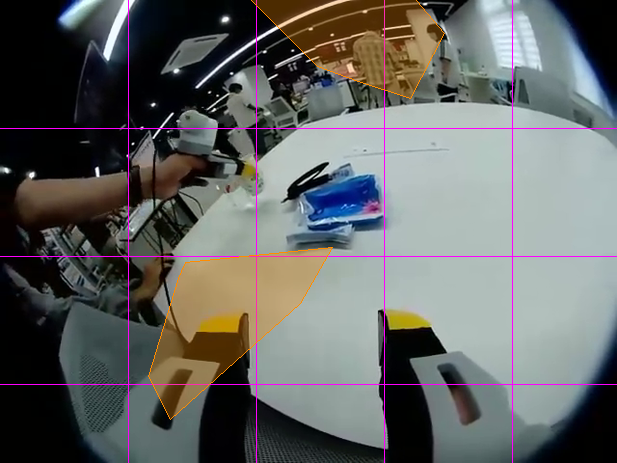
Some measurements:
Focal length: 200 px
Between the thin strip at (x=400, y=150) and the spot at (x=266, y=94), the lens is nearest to the thin strip at (x=400, y=150).
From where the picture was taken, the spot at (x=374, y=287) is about 23.3 cm away.
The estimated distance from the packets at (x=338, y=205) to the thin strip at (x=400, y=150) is 27.8 cm.
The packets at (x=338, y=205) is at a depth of 34.2 cm.
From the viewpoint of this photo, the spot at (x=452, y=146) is 40.2 cm away.
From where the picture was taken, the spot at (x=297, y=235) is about 32.9 cm away.
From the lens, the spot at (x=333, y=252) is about 30.2 cm away.
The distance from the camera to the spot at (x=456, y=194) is 28.5 cm.
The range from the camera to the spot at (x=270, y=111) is 278.7 cm.
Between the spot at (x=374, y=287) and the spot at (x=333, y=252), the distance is 8.8 cm.
